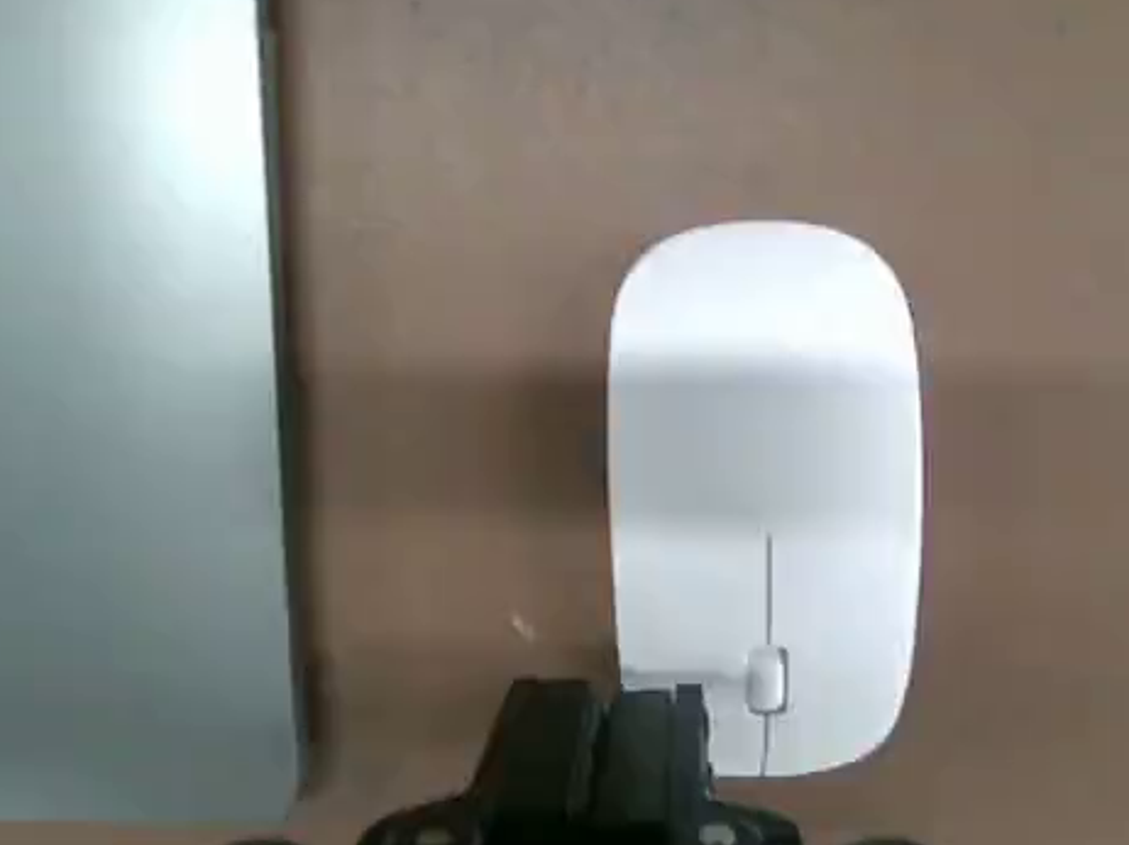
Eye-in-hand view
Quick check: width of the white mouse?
0.061 m
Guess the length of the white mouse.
0.109 m
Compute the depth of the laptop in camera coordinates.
0.185 m
